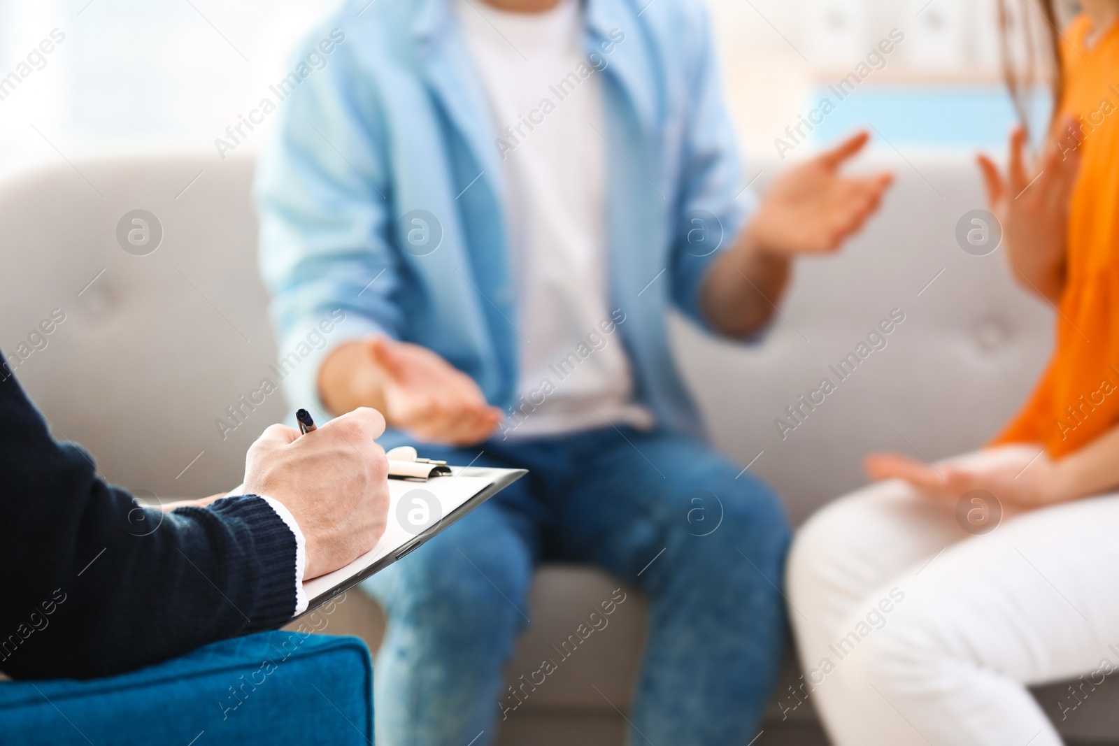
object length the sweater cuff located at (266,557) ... 9.4 centimetres
